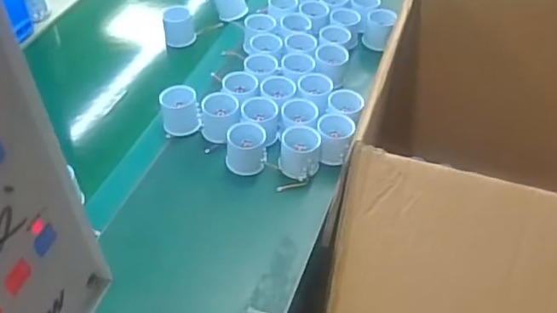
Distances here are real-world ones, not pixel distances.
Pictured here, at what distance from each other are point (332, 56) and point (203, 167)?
0.933 ft

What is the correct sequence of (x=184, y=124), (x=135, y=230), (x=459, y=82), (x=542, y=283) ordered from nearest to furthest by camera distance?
1. (x=542, y=283)
2. (x=135, y=230)
3. (x=184, y=124)
4. (x=459, y=82)

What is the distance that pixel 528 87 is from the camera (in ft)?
3.773

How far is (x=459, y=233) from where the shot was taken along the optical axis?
0.562 m

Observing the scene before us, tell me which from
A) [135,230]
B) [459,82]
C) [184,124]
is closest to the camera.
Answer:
[135,230]

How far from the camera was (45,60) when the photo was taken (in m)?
1.081

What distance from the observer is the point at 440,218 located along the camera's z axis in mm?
562

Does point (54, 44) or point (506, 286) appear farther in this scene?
point (54, 44)

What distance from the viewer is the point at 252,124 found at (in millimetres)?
761

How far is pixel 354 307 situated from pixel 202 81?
0.504 m

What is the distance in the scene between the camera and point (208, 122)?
0.815 m

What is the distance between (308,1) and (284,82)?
0.766 ft

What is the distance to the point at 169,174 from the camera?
77.2cm

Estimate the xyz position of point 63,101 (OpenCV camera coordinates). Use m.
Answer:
(-0.446, -0.114, 1.170)

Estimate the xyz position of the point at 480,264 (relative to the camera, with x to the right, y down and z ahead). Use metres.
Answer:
(0.202, 0.107, 0.562)

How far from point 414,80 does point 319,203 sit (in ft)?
1.181

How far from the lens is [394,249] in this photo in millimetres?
580

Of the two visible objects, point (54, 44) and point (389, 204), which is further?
point (54, 44)

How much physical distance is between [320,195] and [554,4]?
628 mm

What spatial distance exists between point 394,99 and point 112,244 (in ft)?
1.824

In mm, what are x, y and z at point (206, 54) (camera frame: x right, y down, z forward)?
(-128, -182, 1002)

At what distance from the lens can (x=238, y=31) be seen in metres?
1.033

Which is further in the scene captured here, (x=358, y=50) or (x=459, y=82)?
(x=459, y=82)
